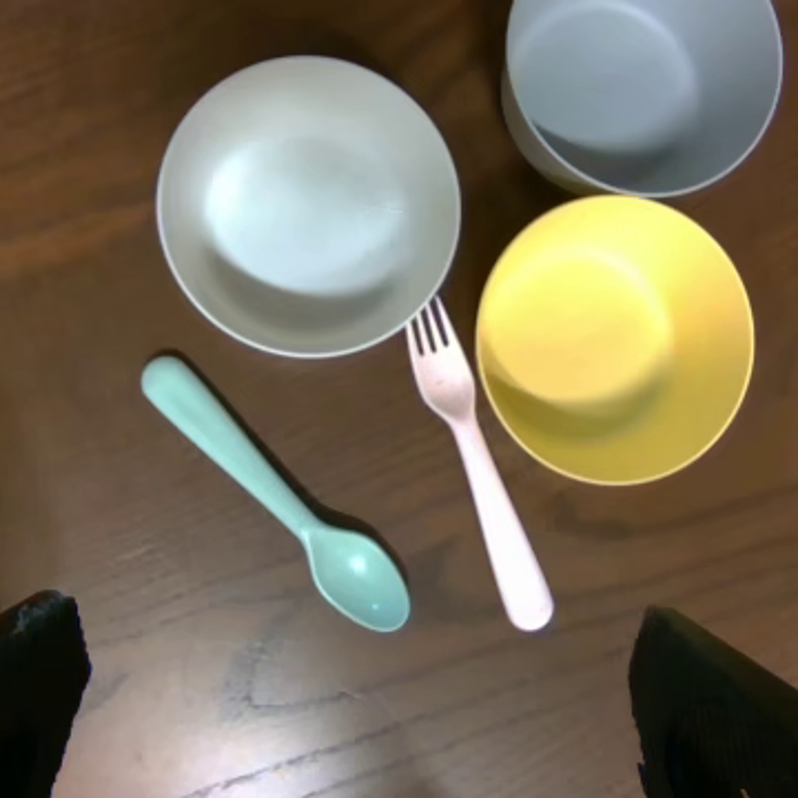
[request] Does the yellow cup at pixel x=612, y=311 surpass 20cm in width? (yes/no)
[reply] No.
